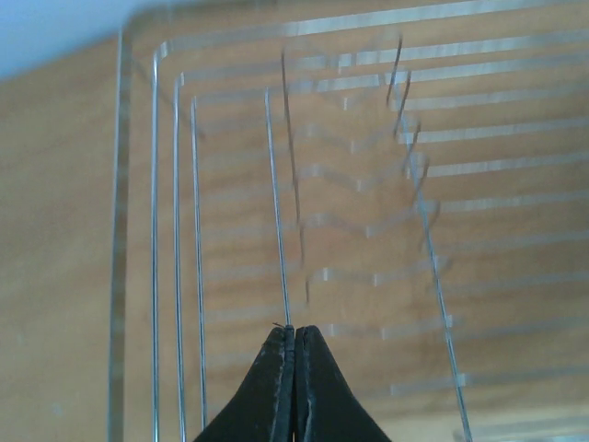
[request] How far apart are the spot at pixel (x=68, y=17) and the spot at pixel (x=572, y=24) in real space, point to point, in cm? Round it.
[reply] Close to 47 centimetres.
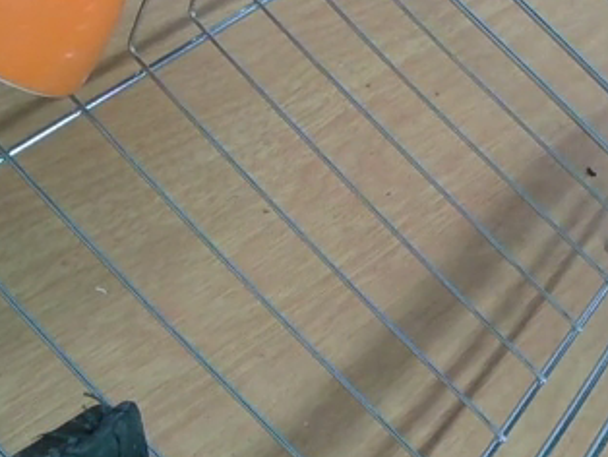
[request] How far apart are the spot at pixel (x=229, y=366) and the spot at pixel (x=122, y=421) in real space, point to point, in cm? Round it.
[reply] Close to 20 centimetres.
